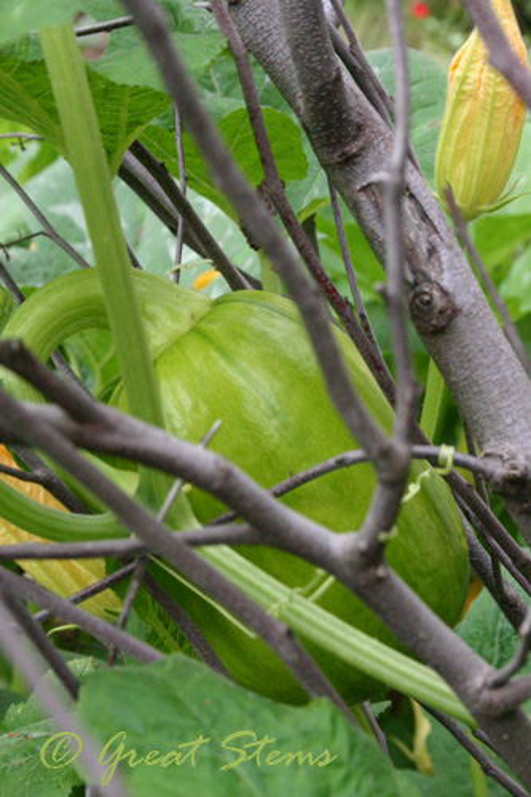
est. distance the green leaf at pixel 236,149 to the brown branch knot at pixel 431,308: 18.9 cm
depth of the thin twig at pixel 487,281: 45.3 cm
the brown branch knot at pixel 431,308 aperture needed: 1.7 cm
the green stalk at pixel 107,243 depth value: 45.5 cm
